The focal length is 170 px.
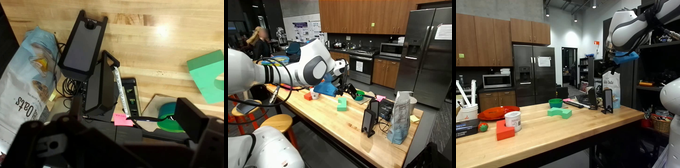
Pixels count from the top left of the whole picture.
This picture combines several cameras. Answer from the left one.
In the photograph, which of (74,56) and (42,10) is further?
(42,10)

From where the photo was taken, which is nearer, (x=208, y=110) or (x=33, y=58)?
(x=33, y=58)

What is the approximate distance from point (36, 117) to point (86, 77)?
0.18 m

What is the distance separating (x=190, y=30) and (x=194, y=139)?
32.0 centimetres

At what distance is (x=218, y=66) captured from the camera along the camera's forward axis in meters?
0.41

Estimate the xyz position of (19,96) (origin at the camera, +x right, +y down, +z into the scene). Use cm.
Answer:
(-19.4, 2.6, 34.3)

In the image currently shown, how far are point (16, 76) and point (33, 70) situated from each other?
4.6cm

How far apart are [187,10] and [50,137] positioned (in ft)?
1.20

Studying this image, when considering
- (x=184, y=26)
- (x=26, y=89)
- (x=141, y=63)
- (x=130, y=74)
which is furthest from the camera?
(x=130, y=74)

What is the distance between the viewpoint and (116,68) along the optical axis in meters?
0.49

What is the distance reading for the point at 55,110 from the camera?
626 millimetres

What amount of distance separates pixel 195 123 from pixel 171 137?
3063 millimetres

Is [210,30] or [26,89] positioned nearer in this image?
[26,89]

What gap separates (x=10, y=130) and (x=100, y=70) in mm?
236

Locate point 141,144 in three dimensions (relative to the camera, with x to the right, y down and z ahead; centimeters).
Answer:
(1.6, 3.4, 9.7)

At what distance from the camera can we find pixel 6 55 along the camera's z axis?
2.741 ft

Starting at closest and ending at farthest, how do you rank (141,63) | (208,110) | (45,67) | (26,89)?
(26,89), (45,67), (141,63), (208,110)

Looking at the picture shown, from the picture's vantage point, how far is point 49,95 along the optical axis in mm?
444

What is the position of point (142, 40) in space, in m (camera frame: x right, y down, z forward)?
(0.072, -0.106, 0.423)

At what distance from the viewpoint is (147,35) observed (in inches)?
16.20

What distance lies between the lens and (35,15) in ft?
1.33

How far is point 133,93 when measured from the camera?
55.7cm

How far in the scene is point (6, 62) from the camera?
842 mm
